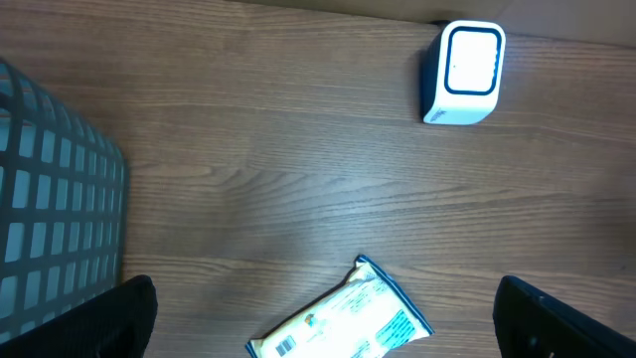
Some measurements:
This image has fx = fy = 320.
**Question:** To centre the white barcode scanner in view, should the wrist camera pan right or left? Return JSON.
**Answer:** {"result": "right"}

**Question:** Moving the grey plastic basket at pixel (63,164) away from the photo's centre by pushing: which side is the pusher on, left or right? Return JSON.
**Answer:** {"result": "right"}

